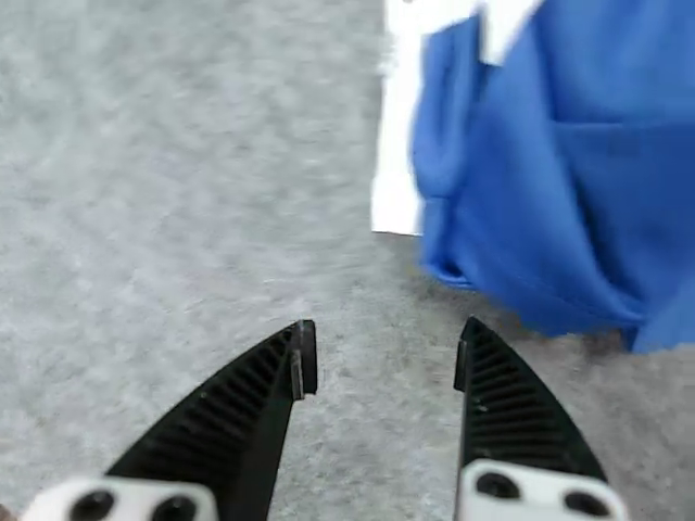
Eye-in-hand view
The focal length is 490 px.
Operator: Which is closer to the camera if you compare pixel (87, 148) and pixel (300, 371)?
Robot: Pixel (300, 371).
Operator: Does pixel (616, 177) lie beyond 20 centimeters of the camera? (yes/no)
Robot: No.
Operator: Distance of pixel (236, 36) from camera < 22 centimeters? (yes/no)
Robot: Yes.
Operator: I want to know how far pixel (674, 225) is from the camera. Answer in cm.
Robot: 10.9 centimeters.
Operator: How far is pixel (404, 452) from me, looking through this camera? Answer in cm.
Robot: 19.6 centimeters.
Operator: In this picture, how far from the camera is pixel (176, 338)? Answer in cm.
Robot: 18.6 centimeters.
